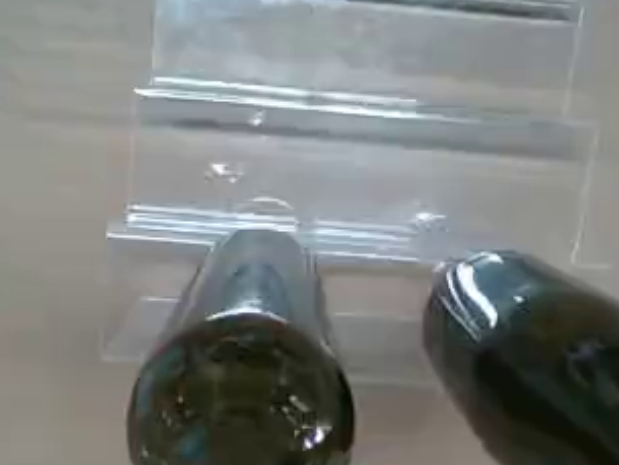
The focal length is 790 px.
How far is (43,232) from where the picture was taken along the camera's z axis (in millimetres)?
575

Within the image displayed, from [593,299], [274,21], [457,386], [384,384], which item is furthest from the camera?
[384,384]

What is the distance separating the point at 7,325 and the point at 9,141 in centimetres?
13.8

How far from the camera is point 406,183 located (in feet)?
1.915

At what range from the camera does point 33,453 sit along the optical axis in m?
0.595

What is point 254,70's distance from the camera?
0.569 metres

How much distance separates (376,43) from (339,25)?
0.029 meters

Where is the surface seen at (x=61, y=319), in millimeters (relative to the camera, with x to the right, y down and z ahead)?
(-188, 66, 583)

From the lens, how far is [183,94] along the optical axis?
0.568 metres

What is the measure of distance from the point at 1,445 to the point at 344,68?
389 mm

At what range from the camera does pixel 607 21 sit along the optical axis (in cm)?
57.7

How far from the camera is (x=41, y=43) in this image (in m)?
0.560

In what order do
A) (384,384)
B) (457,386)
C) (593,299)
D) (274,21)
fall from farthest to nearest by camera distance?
(384,384) > (274,21) > (457,386) > (593,299)

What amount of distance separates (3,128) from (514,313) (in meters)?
0.399

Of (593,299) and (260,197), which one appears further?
(260,197)

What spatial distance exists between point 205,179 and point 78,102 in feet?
0.348

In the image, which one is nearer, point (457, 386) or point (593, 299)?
point (593, 299)

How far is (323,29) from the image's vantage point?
1.864ft

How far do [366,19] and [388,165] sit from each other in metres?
0.103

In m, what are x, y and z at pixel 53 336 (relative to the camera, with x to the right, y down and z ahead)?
(-0.195, 0.079, 0.585)

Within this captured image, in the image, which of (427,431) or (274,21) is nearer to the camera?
(274,21)

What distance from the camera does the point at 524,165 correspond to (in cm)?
58.6

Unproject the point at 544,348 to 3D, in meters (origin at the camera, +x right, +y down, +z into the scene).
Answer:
(0.092, 0.046, 0.310)
